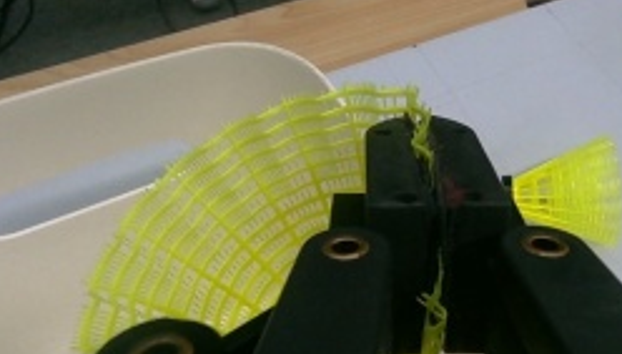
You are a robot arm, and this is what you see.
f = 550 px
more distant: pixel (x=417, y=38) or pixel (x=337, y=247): pixel (x=417, y=38)
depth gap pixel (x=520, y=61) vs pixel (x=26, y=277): 15.0 cm
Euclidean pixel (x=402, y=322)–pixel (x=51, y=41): 142.9 cm
